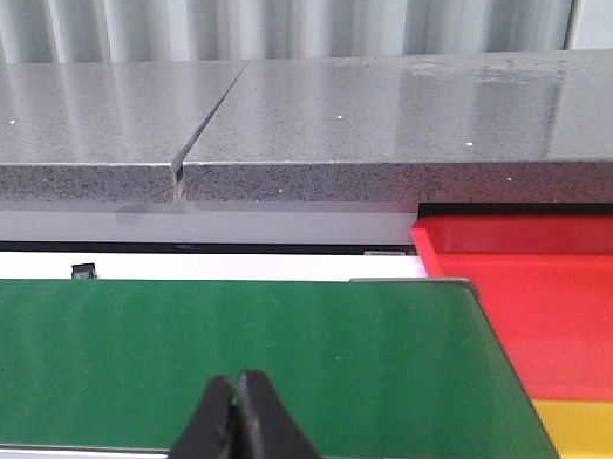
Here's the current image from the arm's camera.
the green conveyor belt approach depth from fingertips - 16.0 centimetres.
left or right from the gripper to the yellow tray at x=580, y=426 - Right.
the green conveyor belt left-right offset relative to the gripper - Right by 7.3 centimetres.
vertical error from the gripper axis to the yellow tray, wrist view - Down by 13.0 centimetres.
